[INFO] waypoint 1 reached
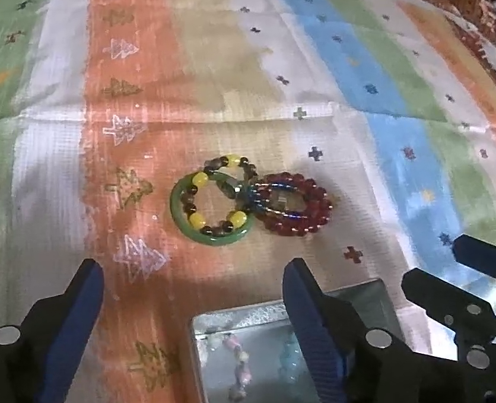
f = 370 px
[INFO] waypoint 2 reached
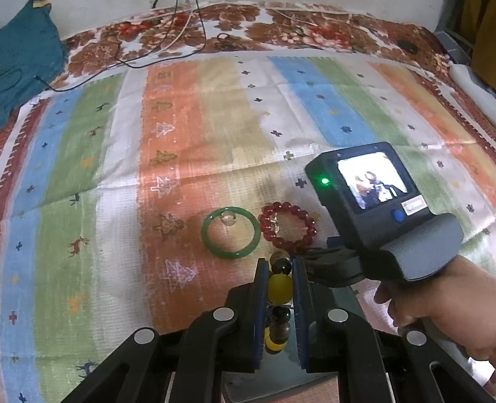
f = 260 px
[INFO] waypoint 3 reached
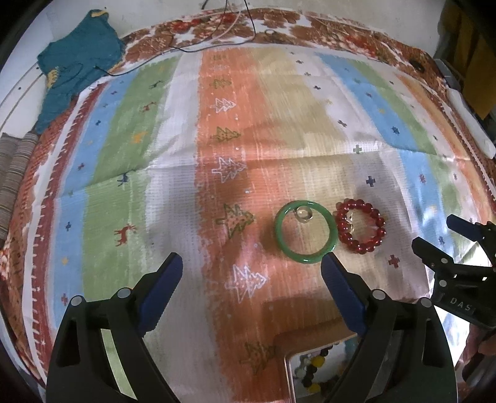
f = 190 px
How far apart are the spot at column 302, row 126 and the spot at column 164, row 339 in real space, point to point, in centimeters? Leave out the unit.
32.8
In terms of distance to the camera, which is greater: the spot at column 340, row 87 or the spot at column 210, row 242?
spot at column 340, row 87
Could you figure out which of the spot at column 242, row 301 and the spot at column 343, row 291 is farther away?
spot at column 242, row 301
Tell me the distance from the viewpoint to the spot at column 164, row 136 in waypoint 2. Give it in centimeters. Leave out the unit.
41.2
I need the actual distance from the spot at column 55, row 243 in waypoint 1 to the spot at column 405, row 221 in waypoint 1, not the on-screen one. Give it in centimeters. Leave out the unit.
33.9
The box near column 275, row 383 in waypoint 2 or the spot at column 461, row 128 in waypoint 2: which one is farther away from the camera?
spot at column 461, row 128 in waypoint 2
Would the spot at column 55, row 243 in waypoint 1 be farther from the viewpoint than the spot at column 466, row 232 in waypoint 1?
No.
